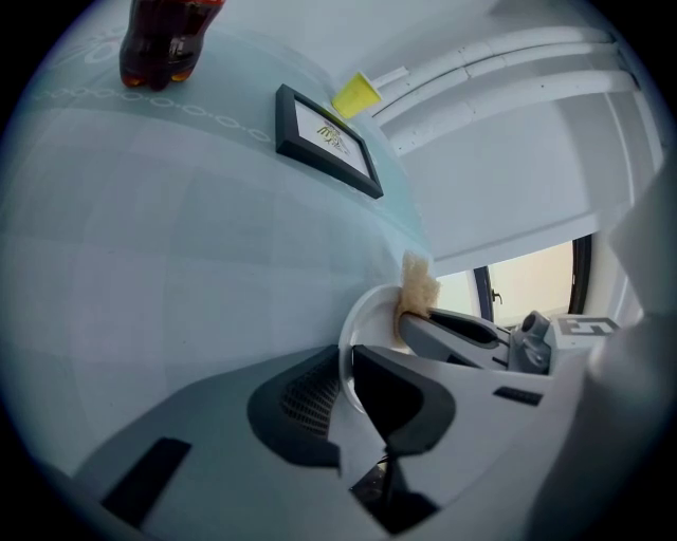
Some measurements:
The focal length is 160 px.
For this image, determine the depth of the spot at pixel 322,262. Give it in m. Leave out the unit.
0.117
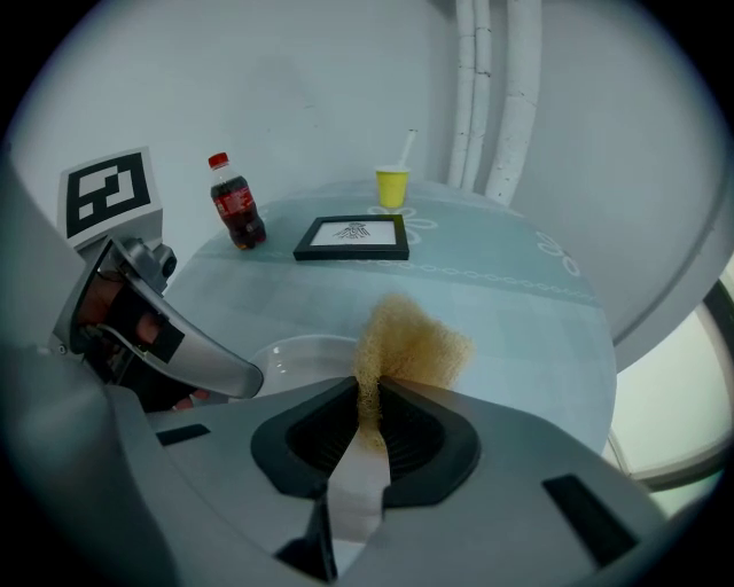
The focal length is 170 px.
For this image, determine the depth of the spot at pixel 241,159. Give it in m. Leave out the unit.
0.451
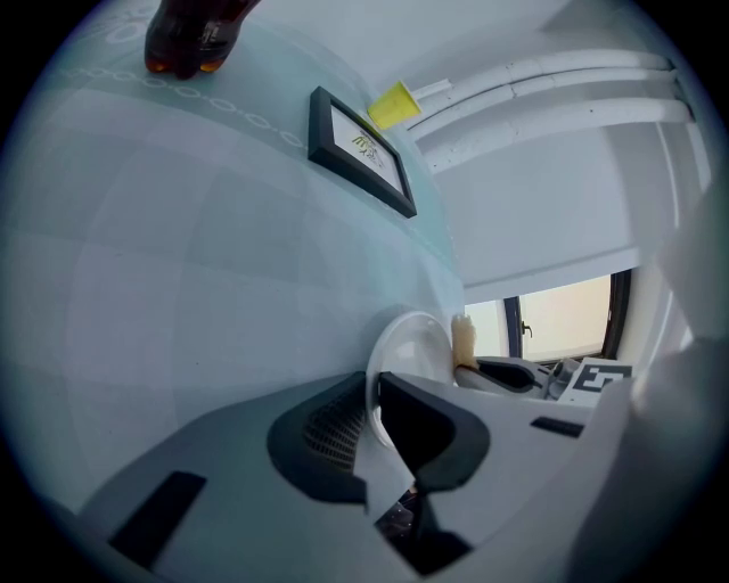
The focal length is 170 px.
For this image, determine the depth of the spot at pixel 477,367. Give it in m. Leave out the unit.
0.183
